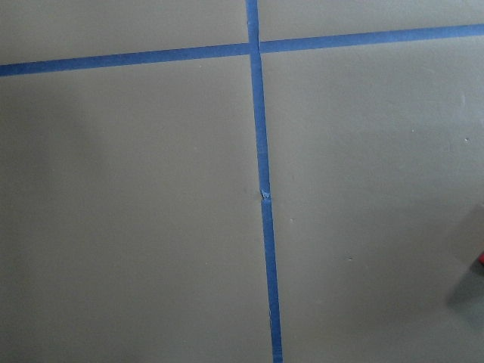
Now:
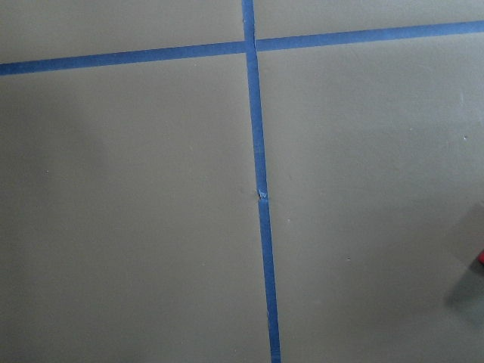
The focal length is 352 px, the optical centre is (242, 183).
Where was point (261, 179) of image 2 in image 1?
[264, 179]
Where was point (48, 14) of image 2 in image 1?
[54, 16]
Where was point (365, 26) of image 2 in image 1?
[368, 29]
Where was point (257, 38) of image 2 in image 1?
[261, 40]
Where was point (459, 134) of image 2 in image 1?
[460, 135]
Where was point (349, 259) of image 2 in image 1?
[350, 259]
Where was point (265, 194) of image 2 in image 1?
[268, 194]
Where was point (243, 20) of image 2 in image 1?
[248, 22]
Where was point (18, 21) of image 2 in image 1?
[25, 22]
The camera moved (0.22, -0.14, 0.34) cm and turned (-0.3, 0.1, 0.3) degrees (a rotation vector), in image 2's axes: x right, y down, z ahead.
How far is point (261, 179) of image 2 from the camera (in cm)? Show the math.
Same point in image 1: (264, 179)
Lens distortion: small
Without the rotation = (264, 179) rotated by (0.3, -0.1, -0.3) degrees = (263, 177)
Parallax in x = 263 - 261 = 2 px, too small to triangulate
Depth by eye ~ 32.6 cm
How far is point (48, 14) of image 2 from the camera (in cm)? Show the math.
Same point in image 1: (54, 16)
Lens distortion: small
Without the rotation = (54, 16) rotated by (0.3, -0.1, -0.3) degrees = (52, 15)
Parallax in x = 52 - 48 = 4 px, too small to triangulate
Depth by eye ~ 30.3 cm
